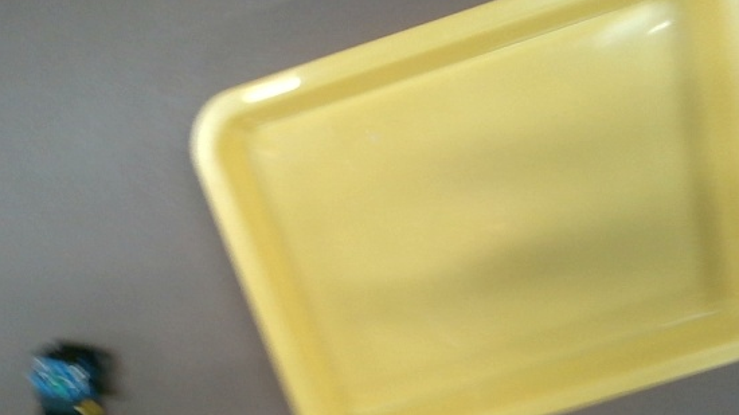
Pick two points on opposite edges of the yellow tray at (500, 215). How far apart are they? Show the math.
Real size ≈ 26.5 cm
Edge pixels: (455, 14), (585, 404)
Apparent size = √((585 - 455)² + (404 - 14)²) = 411 px
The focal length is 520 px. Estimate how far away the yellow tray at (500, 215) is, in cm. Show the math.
Distance = focal length × real size / apparent size = 520 × 26.5 / 411 = 33.5 cm
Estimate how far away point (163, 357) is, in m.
0.369
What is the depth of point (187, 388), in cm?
37.5
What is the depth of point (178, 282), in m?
0.356
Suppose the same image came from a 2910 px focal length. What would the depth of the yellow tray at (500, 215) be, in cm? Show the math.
Distance = focal length × real size / apparent size = 2910 × 26.5 / 411 = 187.6 cm
